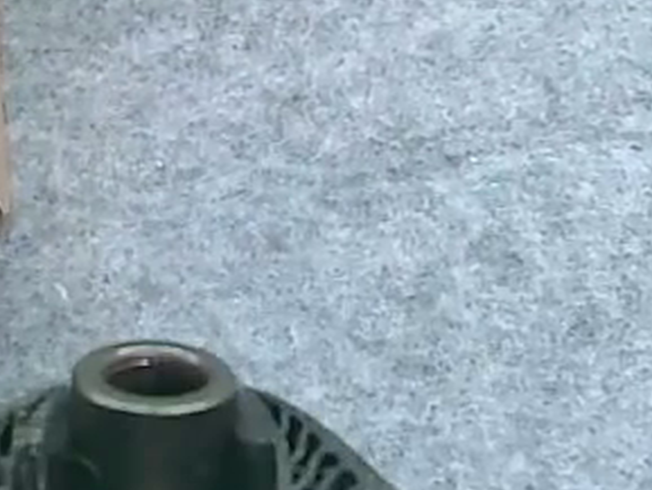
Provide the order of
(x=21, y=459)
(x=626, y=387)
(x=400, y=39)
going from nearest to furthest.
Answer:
(x=21, y=459)
(x=626, y=387)
(x=400, y=39)

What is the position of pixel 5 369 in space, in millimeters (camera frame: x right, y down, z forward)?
(-63, 24, 197)

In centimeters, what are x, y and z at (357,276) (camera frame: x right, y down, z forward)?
(0.6, 0.6, 20.3)

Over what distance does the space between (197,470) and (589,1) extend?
0.162 meters

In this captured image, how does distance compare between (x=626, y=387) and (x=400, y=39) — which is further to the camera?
(x=400, y=39)

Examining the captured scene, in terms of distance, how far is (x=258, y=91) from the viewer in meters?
0.223

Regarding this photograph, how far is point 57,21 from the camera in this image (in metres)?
0.232

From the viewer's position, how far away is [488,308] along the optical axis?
0.199 m

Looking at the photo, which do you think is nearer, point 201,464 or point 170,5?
point 201,464

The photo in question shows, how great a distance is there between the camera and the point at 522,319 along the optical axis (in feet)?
0.650

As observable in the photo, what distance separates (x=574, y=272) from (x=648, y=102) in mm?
45

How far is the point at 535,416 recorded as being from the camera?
18.9 cm

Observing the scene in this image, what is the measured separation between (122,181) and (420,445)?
3.24 inches

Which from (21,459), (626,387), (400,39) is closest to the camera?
(21,459)

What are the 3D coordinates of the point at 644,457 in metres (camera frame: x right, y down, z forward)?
(0.056, 0.038, 0.185)

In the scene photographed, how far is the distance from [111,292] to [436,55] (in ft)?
0.291

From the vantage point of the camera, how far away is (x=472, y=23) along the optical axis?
23.2 centimetres

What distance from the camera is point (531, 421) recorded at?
0.189m

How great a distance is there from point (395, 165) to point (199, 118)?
0.044m

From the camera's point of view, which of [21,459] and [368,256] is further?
[368,256]

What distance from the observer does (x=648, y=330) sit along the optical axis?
19.7 cm

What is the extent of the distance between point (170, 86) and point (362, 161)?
0.152 ft

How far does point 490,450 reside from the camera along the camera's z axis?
186 millimetres
